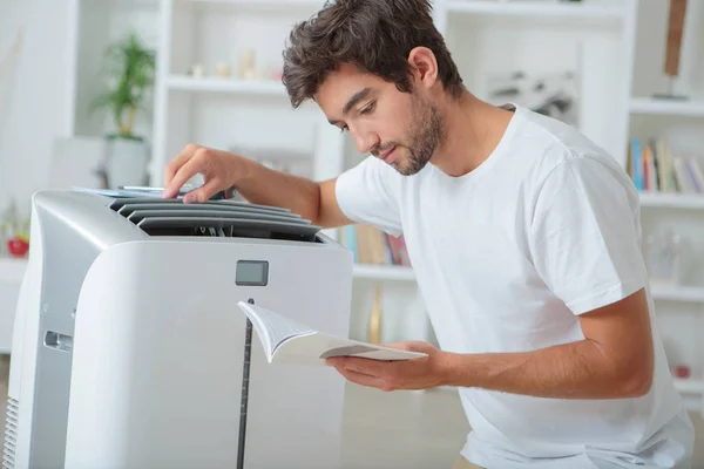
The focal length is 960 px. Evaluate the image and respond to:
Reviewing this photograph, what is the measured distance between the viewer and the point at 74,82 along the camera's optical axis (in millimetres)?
4098

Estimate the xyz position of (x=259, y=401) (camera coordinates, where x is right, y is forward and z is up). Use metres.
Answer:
(-0.12, 1.30, -0.23)

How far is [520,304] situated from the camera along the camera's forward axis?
5.15 ft

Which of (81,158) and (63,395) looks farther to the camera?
(81,158)

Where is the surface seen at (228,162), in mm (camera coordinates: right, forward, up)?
(-212, 1643, 123)

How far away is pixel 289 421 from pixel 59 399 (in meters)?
0.31

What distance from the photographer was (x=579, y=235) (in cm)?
142

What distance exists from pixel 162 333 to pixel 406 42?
666 mm

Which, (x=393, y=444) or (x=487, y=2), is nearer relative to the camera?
(x=393, y=444)

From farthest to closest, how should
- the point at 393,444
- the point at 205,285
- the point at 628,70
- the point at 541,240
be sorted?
the point at 628,70 > the point at 393,444 > the point at 541,240 > the point at 205,285

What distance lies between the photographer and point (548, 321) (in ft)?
5.18

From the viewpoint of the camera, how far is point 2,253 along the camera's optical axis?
13.7ft

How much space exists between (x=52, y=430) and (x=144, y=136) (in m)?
3.22

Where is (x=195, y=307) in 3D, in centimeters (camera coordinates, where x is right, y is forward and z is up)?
(-20, 122, -9)

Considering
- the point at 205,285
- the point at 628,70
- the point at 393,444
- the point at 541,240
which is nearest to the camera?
the point at 205,285

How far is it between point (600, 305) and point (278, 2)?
9.50ft

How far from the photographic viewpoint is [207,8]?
425cm

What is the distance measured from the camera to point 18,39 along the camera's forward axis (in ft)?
14.8

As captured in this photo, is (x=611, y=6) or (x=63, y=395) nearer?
(x=63, y=395)

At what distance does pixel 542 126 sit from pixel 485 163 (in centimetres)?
11

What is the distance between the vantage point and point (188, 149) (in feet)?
5.21

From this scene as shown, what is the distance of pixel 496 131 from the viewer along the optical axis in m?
1.59

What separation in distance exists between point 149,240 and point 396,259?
2807mm
